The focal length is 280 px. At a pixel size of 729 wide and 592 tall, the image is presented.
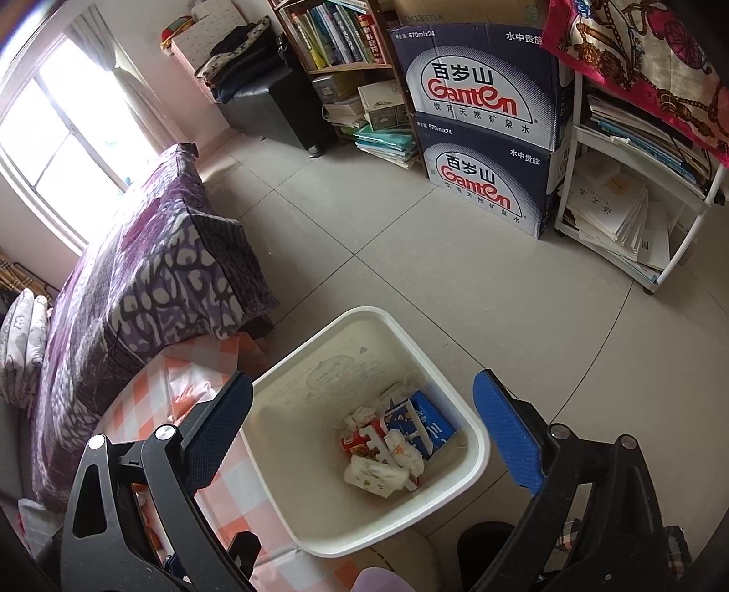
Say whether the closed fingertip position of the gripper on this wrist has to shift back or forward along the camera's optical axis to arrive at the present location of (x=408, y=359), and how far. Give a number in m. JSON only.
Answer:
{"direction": "forward", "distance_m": 0.244}

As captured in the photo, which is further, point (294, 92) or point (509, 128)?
point (294, 92)

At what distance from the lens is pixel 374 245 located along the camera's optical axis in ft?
2.349

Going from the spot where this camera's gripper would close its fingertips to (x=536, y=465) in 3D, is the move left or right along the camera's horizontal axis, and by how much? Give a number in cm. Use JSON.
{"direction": "right", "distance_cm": 4.6}

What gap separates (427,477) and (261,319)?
49.7 centimetres

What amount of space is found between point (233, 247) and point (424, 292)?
0.405 m

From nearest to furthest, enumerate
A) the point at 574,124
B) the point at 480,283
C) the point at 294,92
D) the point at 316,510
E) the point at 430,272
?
the point at 316,510
the point at 574,124
the point at 480,283
the point at 430,272
the point at 294,92

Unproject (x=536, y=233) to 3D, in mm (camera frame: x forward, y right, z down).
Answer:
(554, 401, -148)

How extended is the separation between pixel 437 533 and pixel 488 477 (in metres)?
0.137

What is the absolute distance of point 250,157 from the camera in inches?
54.81

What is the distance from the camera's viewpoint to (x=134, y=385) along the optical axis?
39.9 centimetres

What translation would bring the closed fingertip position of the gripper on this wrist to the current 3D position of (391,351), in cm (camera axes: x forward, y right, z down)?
(24.9, 3.5, 3.7)

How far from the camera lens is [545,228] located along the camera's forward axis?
57.0 centimetres

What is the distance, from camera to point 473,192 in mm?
641

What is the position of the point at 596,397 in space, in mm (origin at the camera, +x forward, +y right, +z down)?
(366, 432, 187)

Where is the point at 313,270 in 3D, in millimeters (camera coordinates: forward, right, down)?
(745, -138, -73)

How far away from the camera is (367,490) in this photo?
0.390 meters

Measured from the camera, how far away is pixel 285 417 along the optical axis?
0.362 m

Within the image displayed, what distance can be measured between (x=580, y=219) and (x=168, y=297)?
84.1cm

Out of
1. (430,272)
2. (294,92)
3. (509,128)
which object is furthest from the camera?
(294,92)

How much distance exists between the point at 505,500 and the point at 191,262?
27.32 inches

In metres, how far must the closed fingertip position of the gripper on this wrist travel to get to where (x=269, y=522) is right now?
0.247

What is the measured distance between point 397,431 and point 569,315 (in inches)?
16.05

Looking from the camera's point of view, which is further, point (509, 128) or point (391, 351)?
point (509, 128)

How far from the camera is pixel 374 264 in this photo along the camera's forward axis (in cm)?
68.5

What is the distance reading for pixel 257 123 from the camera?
3.861 ft

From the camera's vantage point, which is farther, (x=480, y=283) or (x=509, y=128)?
(x=480, y=283)
